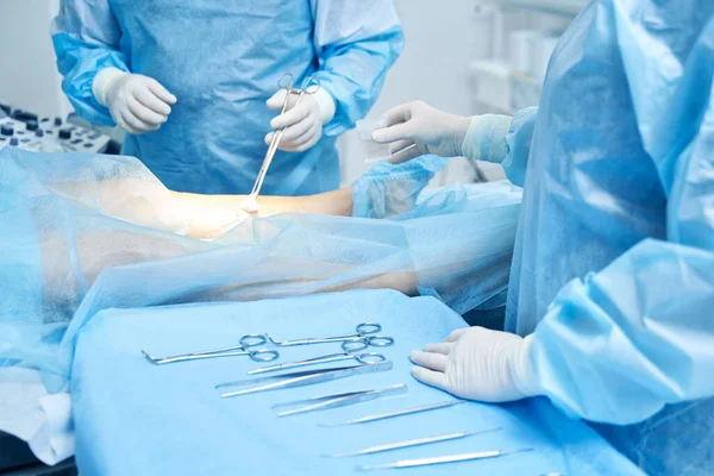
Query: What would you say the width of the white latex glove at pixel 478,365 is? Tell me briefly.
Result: Looks like 0.3 feet.
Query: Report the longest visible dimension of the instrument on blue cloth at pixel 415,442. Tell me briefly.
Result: Looks like 0.6 feet.
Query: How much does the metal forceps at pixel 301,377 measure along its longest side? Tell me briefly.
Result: Around 0.7 feet long.
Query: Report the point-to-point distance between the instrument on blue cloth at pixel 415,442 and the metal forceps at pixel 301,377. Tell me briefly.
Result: Straight line: 0.6 feet.
